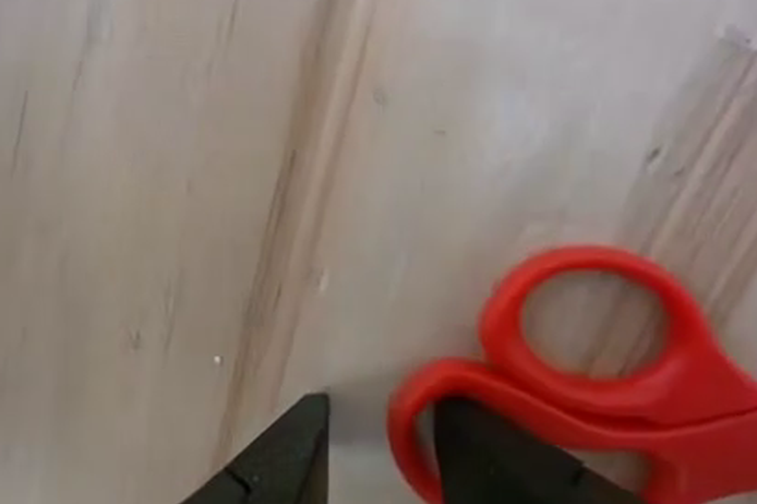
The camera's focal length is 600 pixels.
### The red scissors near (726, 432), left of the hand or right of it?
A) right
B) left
A

